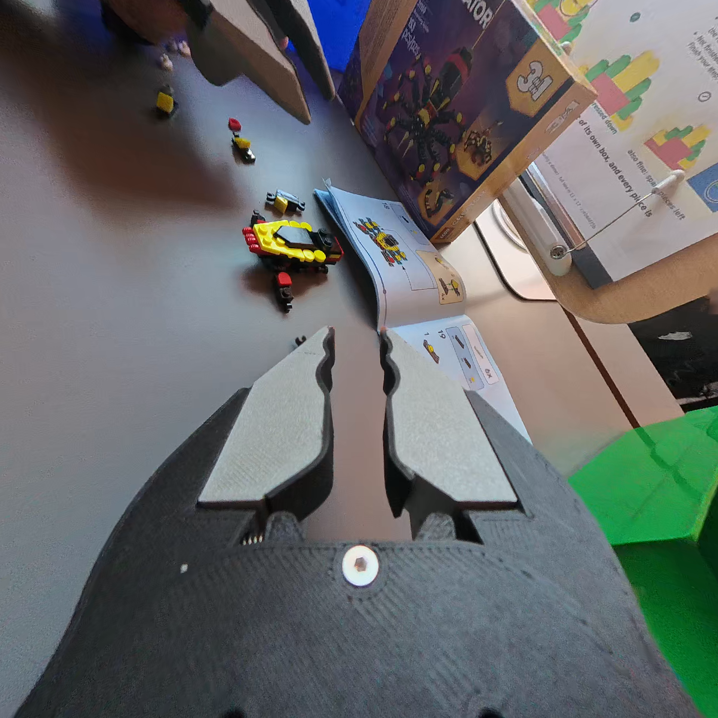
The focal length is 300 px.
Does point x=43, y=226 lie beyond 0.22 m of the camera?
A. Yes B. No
B. No
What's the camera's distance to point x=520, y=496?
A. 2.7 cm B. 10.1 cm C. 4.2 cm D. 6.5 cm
D. 6.5 cm
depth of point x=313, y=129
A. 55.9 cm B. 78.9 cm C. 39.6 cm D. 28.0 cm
D. 28.0 cm
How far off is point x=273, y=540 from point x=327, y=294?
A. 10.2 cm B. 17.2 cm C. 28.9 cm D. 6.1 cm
B. 17.2 cm
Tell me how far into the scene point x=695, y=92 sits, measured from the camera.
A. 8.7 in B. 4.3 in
A. 8.7 in
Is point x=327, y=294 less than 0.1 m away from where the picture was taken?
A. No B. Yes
A. No
